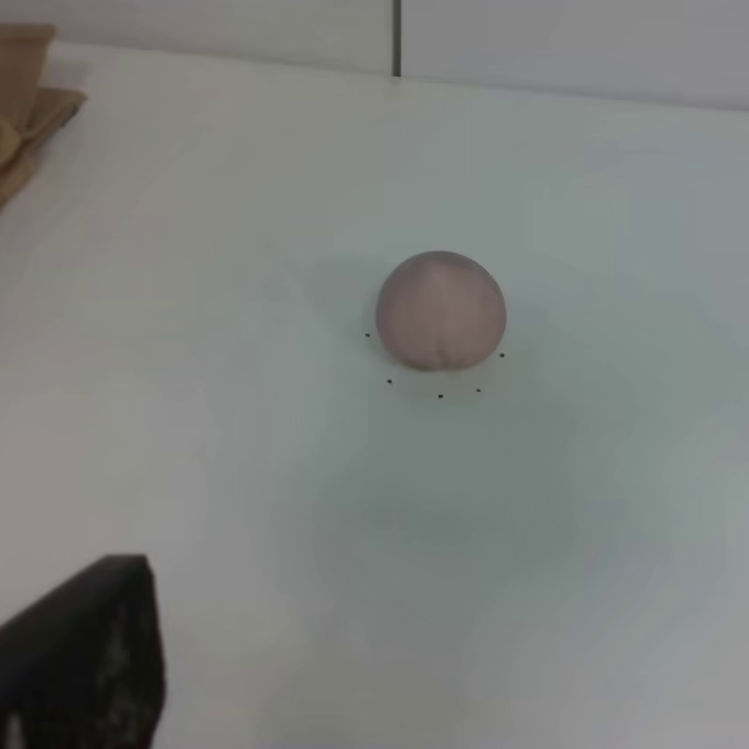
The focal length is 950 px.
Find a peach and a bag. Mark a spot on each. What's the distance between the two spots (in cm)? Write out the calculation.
Peach: pixel (437, 312), depth: about 48.0 cm
Bag: pixel (14, 92), depth: about 60.9 cm
Gap across the image: about 31.2 cm
Depth gap = 60.9 - 48.0 = 12.9 cm
Straight-line distance = sqrt(gap across the image^2 + depth gap^2) = sqrt(31.2^2 + 12.9^2) = 33.8 cm
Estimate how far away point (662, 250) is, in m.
0.590
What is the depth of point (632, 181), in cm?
63.8
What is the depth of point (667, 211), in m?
0.617
